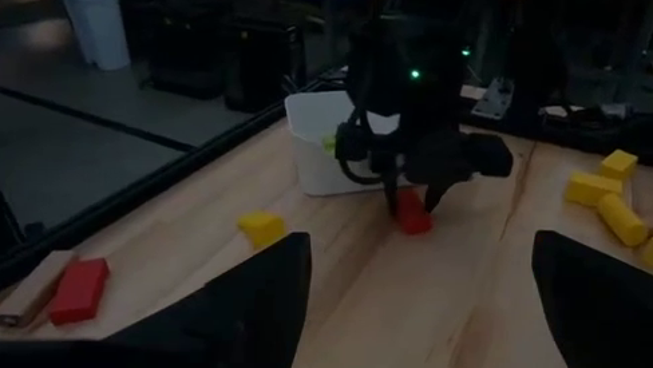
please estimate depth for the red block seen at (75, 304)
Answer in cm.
35.6 cm, roughly.

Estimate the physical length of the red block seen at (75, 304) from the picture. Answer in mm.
Approximately 60 mm.

